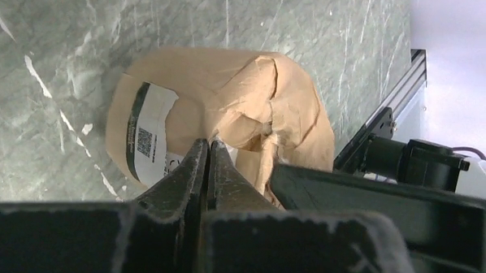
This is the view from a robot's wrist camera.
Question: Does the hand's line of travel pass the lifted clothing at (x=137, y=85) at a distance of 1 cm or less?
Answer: I can't spot any lifted clothing.

